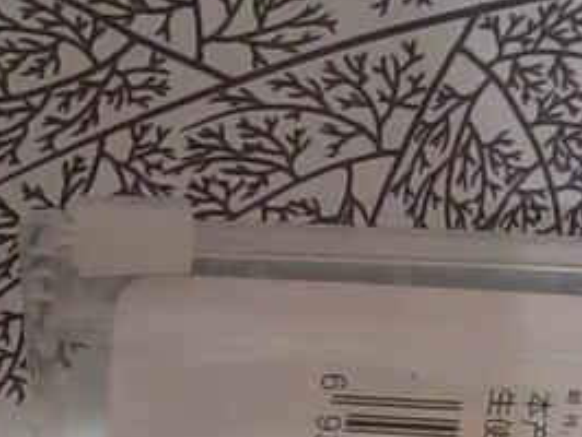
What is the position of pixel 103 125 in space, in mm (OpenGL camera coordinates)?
(-18, 9, -79)

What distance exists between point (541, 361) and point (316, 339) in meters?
0.025

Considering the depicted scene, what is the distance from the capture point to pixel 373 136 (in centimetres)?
8.5

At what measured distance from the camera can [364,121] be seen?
0.277ft

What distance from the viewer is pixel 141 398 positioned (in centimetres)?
8.8

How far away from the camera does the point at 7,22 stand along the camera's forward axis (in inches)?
2.93

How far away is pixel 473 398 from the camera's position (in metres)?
0.097

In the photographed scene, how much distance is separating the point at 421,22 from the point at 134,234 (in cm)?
3.3

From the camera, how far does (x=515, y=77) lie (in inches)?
3.41

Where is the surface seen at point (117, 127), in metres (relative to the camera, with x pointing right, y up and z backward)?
(-0.016, 0.009, -0.079)

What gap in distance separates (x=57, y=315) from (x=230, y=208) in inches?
0.80

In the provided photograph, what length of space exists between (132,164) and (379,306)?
30 millimetres

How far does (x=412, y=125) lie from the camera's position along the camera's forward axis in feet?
0.281

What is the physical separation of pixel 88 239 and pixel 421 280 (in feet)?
0.113

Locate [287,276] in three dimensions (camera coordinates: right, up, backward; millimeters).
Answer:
(-1, -6, -88)

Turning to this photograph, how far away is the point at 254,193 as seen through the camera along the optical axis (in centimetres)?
8.4

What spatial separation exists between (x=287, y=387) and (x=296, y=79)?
0.032 metres

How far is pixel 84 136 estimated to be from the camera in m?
0.079
